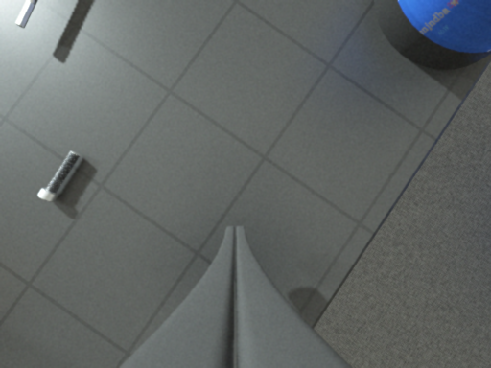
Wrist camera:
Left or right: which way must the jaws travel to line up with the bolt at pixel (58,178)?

left

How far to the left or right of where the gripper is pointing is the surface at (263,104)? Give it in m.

right 0.012 m

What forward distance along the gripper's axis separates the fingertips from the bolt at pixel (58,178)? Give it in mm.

roughly 20 mm

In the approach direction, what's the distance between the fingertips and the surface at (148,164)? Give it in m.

roughly 0.027 m

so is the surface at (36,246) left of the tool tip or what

yes

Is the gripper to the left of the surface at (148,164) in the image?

no

